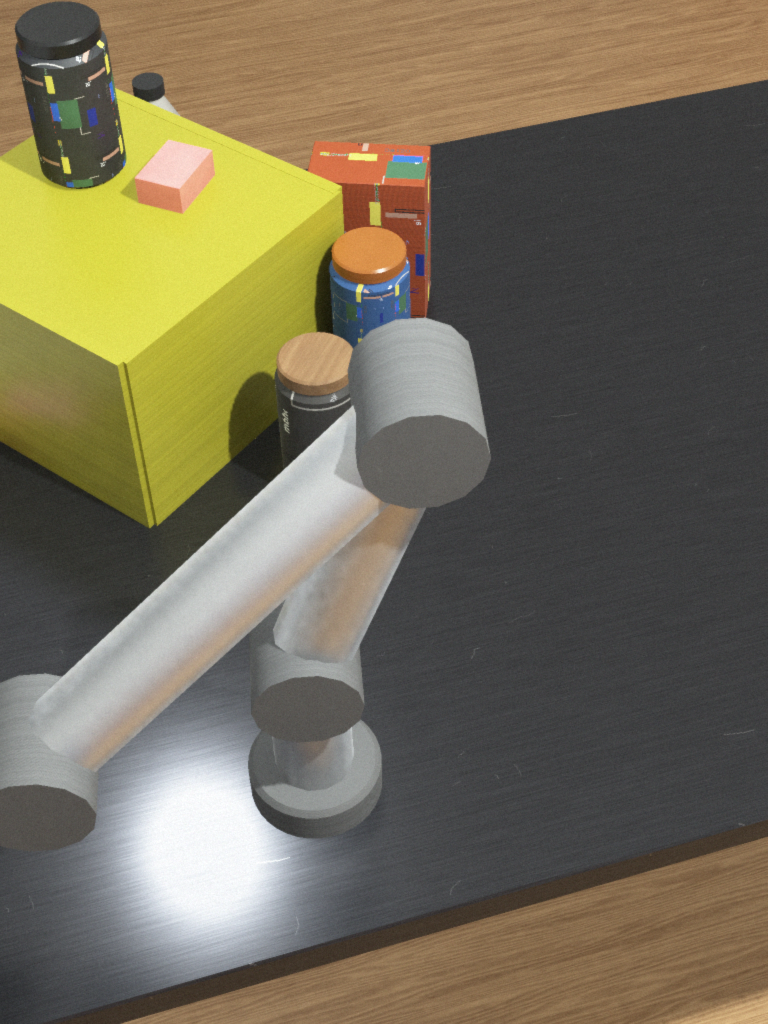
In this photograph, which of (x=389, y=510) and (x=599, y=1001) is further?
(x=599, y=1001)

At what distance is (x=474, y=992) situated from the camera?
6.521 ft

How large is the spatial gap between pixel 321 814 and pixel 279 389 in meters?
0.36

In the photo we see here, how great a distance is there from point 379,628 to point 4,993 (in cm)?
39.6

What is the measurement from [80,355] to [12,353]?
0.318 feet

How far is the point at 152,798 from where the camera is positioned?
1159mm

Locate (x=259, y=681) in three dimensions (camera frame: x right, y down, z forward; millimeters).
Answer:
(-80, 109, 1018)

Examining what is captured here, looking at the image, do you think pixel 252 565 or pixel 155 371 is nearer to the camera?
pixel 252 565

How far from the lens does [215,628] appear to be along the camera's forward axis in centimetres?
90.6

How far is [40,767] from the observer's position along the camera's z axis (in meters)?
0.92

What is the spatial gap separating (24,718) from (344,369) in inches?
17.32

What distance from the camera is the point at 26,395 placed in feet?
4.36

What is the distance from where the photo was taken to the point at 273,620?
1.04m

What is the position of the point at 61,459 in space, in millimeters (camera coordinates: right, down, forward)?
(-278, -45, 1362)

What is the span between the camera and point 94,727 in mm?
925

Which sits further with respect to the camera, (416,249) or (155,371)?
(416,249)

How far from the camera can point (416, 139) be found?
3.25 metres
